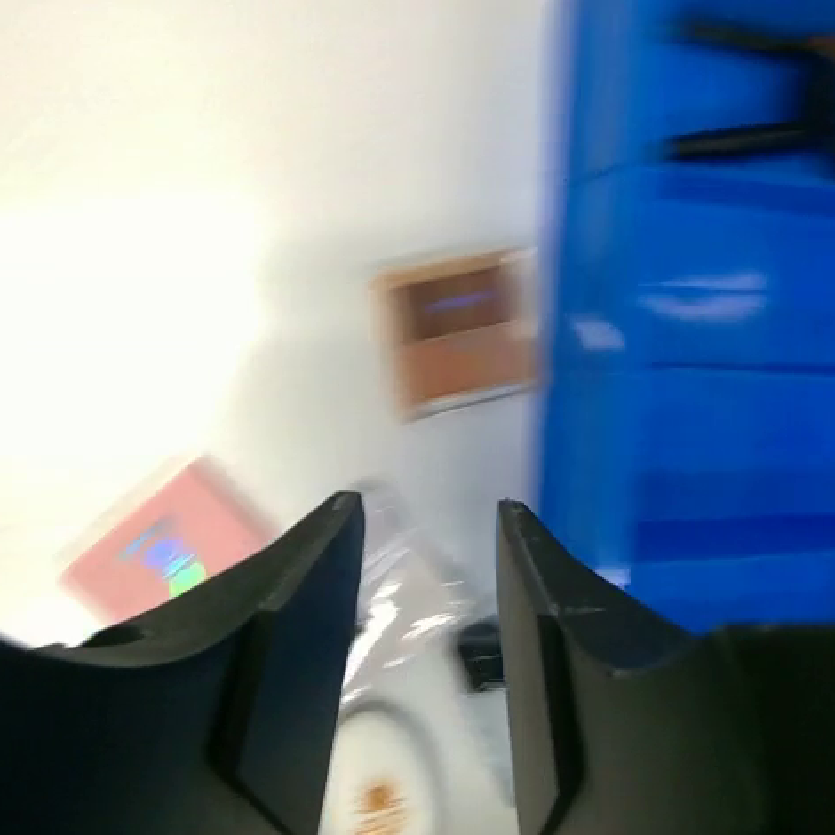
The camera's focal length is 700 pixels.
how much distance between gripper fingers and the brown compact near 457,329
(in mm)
177
